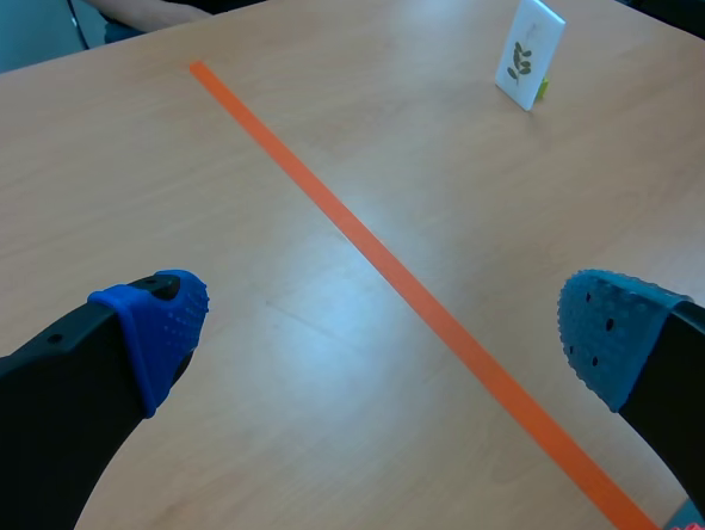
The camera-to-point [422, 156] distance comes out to 17.8 inches.
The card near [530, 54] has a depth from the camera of 18.9 inches.
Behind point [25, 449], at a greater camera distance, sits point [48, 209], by 12.9 inches.
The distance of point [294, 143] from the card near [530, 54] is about 10.2 inches.
